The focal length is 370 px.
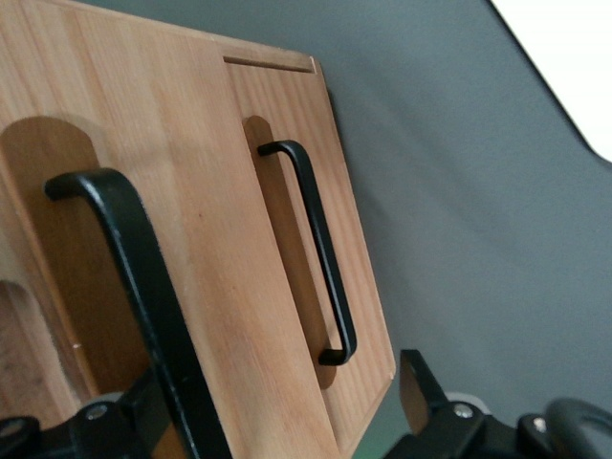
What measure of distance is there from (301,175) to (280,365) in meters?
0.113

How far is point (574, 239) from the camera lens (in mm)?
294

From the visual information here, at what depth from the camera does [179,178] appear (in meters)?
0.168

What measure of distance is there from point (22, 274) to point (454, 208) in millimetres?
314

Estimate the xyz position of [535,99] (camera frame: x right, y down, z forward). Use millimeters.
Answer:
(173, -100, 281)

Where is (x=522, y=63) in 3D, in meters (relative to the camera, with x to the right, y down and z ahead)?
(0.162, -0.127, 0.278)

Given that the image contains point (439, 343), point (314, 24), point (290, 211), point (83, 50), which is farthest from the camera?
point (439, 343)

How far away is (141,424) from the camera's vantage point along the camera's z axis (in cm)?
10.6

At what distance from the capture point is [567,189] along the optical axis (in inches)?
11.30

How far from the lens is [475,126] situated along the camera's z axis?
307 mm

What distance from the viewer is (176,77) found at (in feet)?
0.576

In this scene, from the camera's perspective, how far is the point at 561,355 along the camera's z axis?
323mm

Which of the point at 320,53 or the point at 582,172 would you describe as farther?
the point at 320,53

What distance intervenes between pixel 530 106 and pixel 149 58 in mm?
272

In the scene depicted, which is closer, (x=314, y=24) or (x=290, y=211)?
(x=290, y=211)

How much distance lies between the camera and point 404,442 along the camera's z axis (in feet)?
0.251

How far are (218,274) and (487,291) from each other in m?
0.267

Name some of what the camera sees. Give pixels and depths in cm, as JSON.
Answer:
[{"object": "tray", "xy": [563, 68], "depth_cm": 26.4}, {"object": "top drawer handle", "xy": [143, 287], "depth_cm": 11.2}]
